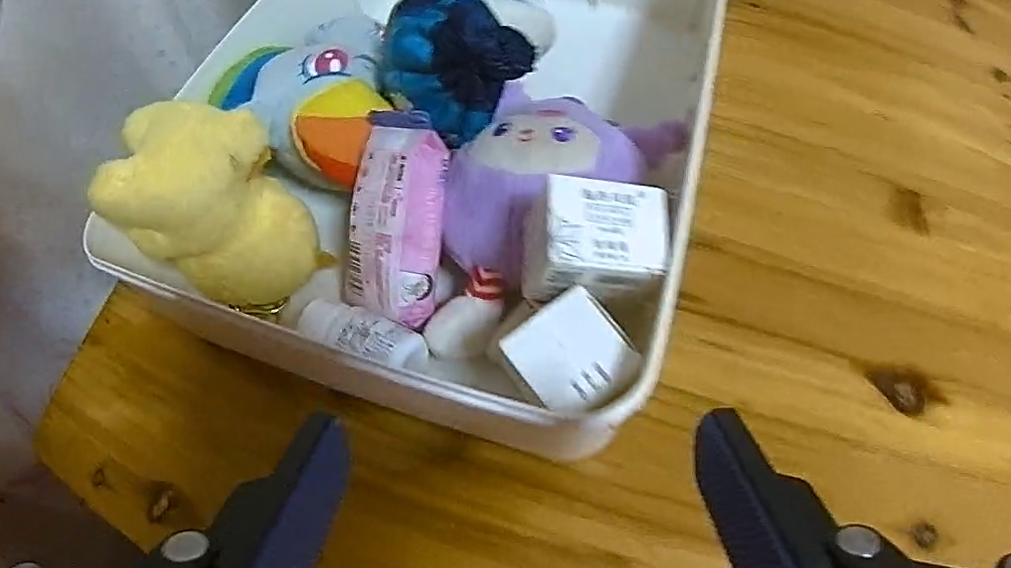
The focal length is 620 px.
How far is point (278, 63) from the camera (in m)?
0.276
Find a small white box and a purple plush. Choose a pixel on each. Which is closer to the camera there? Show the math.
Small white box: at (600, 236), depth ~ 19.2 cm
Purple plush: at (534, 138), depth ~ 24.4 cm
Compare the depths: 19.2 < 24.4
Answer: small white box
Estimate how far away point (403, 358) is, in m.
0.239
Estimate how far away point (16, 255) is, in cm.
31.0
